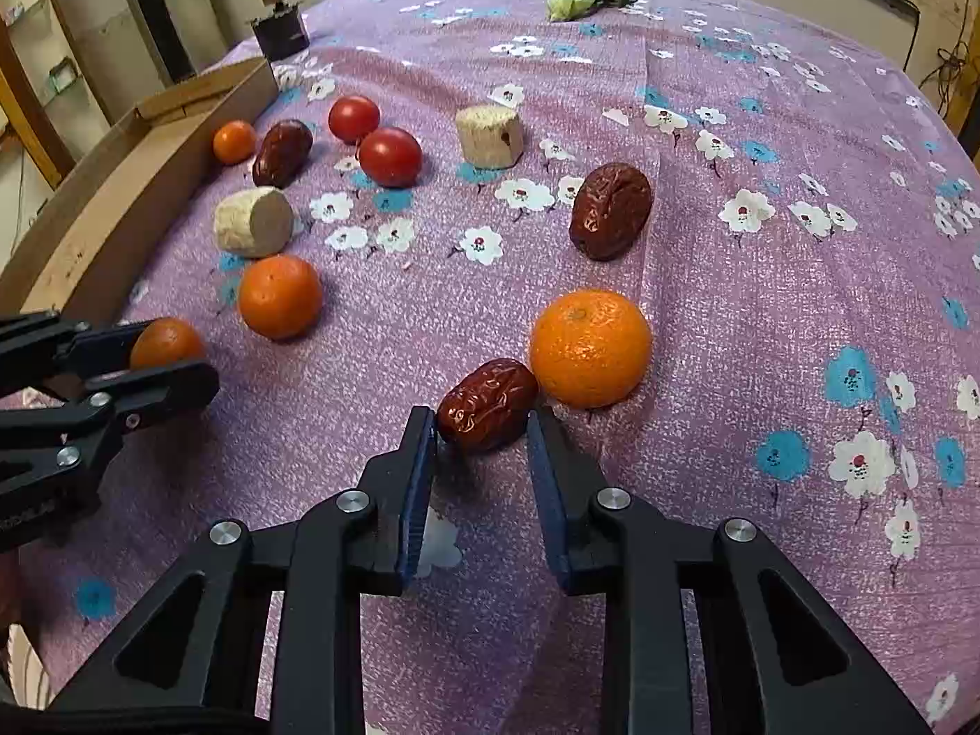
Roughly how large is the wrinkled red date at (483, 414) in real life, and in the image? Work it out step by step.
True size: about 3.2 cm
Edge pixels: (450, 443), (531, 373)
Size in the image = sqrt((531 - 450)^2 + (443 - 373)^2) = 107 px
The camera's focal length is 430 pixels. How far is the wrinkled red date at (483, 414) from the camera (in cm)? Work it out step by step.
Depth = focal length * true size / size in the image = 430 * 3.2 / 107 = 12.9 cm
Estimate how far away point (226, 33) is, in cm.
156.1
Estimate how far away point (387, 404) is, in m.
0.139
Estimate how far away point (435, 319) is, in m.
0.156
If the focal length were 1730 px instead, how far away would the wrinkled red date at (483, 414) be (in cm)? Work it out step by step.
Depth = focal length * true size / size in the image = 1730 * 3.2 / 107 = 51.7 cm
